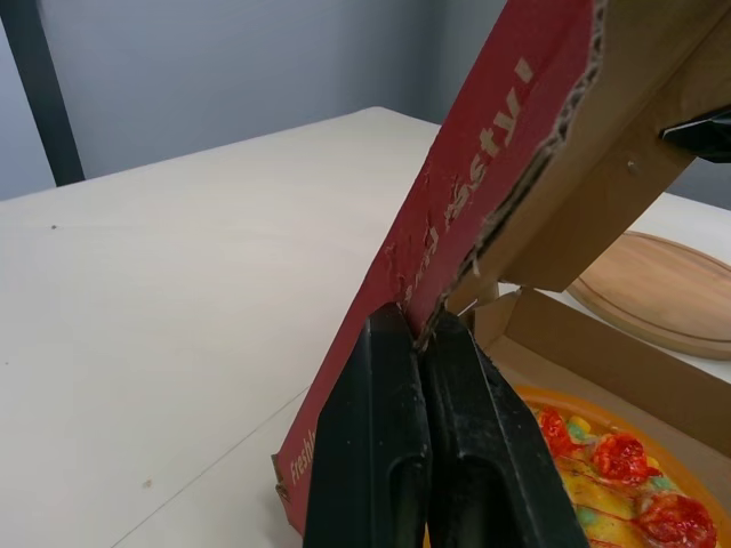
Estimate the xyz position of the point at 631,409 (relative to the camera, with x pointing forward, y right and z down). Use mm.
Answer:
(307, 184, 93)

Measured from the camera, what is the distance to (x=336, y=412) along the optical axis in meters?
0.066

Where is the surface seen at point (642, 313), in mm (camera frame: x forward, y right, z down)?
(390, 243, 35)

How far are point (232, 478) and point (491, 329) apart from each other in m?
0.201

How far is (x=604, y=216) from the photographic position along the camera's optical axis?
11.07 inches

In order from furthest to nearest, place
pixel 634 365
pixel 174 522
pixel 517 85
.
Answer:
1. pixel 634 365
2. pixel 174 522
3. pixel 517 85

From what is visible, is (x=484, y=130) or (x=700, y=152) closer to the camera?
(x=484, y=130)

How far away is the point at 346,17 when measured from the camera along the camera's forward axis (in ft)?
3.119

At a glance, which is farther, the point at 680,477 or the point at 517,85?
the point at 680,477

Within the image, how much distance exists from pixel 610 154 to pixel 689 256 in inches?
12.82

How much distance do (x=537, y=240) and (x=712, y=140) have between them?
10.6 cm

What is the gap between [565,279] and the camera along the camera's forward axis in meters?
0.324

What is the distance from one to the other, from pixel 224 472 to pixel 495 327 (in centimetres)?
20.9

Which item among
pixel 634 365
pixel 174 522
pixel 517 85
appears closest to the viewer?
pixel 517 85

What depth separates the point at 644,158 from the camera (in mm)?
252

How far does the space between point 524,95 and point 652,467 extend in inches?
9.85

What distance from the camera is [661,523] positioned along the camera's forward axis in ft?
0.681

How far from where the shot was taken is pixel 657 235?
0.533 meters

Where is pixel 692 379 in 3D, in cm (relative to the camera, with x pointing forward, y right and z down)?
(28.4, 20.9, 6.7)

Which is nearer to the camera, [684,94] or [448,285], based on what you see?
[448,285]

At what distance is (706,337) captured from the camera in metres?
0.370

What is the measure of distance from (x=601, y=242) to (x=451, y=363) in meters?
0.270

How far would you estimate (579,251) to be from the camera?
303 mm
